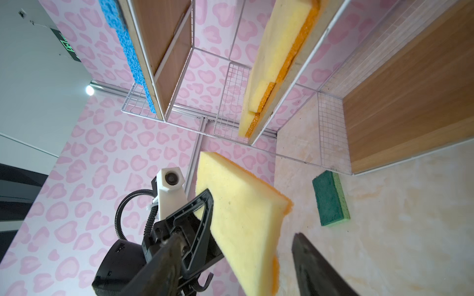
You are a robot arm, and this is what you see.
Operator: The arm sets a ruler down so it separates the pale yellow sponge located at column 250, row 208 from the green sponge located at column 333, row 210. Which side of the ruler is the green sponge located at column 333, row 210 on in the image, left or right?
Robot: Right
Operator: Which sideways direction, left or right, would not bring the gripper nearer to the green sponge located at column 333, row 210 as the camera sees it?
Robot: Left
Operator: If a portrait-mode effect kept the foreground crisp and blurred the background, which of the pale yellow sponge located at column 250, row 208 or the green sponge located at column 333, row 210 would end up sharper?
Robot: The pale yellow sponge
